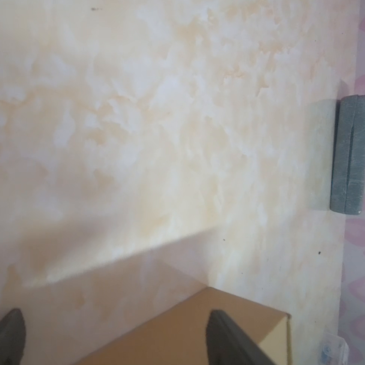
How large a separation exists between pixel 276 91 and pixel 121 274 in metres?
0.223

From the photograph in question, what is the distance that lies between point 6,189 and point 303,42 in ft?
1.096

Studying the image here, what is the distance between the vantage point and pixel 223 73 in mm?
192

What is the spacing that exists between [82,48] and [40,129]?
3.8cm

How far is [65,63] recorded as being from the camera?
3.72 inches

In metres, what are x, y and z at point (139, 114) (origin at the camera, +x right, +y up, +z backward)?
(-0.023, 0.033, -0.130)

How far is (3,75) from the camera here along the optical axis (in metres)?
0.076

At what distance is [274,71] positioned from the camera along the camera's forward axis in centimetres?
26.2

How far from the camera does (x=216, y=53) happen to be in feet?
0.603

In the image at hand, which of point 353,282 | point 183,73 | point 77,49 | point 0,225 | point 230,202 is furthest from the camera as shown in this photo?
point 353,282

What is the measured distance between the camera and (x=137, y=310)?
13.9 centimetres

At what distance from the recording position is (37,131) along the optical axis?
0.087 metres

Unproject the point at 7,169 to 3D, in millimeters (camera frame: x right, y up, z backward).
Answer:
(-63, 5, -79)

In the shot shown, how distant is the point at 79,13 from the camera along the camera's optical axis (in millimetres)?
98

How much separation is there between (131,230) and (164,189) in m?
0.031

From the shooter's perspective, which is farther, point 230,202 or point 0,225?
point 230,202

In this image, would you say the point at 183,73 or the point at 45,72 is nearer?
the point at 45,72
